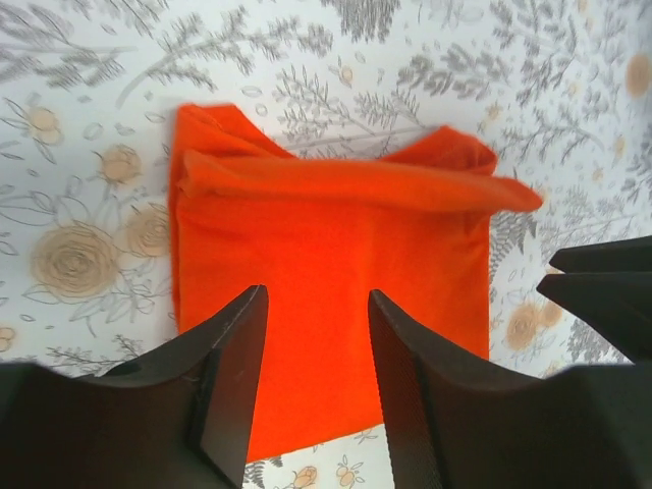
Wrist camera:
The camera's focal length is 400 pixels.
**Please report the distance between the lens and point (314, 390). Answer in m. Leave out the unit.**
0.237

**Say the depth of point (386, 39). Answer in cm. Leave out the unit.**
25.9

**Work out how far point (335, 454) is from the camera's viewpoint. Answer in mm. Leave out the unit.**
305

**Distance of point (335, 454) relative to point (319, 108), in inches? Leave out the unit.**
9.9

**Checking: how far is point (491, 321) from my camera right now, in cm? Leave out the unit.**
35.1

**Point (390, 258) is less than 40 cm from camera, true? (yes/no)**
yes

